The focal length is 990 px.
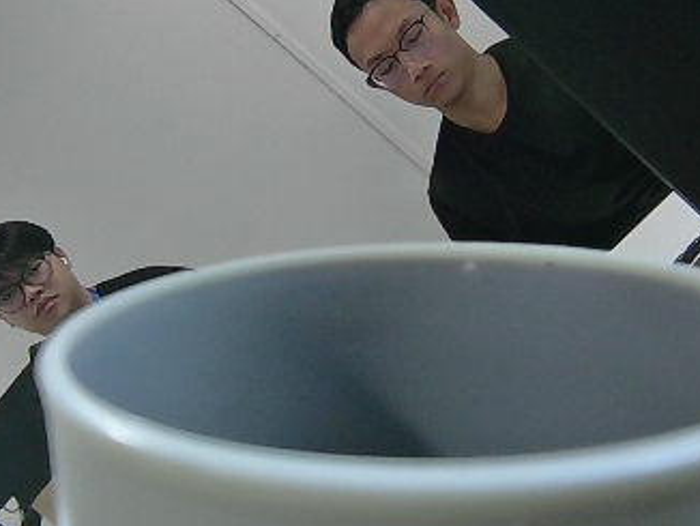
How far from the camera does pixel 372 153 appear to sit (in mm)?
2683

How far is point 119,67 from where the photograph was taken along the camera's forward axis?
2726mm

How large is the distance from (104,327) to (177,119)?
2.70m

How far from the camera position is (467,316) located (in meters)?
0.14

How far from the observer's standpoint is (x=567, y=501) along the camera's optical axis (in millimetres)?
81

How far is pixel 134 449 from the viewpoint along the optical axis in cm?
8.6

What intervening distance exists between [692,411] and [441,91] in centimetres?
152.7

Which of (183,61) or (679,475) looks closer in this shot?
(679,475)

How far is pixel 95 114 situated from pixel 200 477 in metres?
2.82

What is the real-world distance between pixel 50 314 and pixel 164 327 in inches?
77.50

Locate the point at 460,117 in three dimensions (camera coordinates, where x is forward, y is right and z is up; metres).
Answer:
(1.698, 0.189, 0.251)

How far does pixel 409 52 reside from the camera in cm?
159.1

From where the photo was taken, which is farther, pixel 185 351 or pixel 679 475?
pixel 185 351

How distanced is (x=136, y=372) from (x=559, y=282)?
59mm

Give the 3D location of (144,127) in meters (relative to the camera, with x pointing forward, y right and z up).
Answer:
(2.766, -0.578, 0.381)

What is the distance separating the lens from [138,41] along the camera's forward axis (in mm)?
2694

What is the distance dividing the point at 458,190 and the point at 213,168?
46.76 inches

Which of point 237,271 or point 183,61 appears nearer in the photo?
point 237,271

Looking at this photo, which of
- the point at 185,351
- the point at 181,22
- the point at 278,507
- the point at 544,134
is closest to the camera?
the point at 278,507

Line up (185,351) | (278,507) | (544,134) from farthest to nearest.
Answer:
(544,134)
(185,351)
(278,507)

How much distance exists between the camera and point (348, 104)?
104.42 inches

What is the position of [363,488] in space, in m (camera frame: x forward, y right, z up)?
(0.080, 0.001, -0.018)

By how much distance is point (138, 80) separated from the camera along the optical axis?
8.948ft
